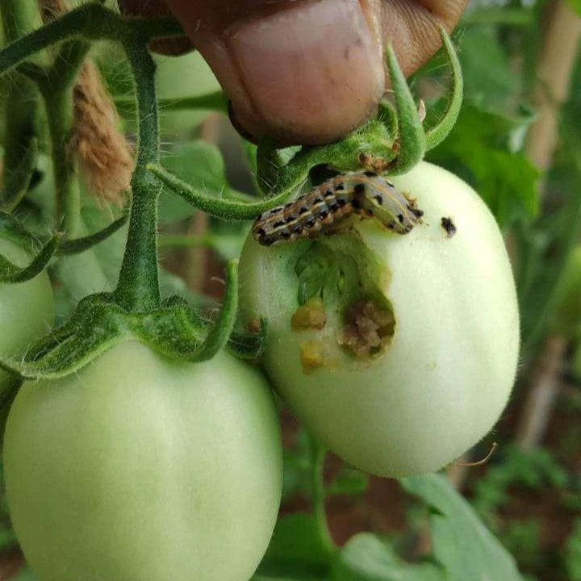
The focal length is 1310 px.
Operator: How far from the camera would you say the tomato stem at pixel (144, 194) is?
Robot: 18.1 centimetres
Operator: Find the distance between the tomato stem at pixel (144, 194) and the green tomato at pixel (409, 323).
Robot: 4.1 centimetres
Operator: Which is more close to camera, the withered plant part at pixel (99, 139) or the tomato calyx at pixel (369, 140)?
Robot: the tomato calyx
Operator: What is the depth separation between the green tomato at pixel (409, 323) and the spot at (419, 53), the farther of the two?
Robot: 3.9 centimetres
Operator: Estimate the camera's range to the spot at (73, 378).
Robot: 17.4 centimetres
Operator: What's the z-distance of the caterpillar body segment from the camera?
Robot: 17.4 centimetres
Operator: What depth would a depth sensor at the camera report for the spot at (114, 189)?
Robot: 22.9 centimetres
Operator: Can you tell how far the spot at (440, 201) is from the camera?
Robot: 18.0 centimetres
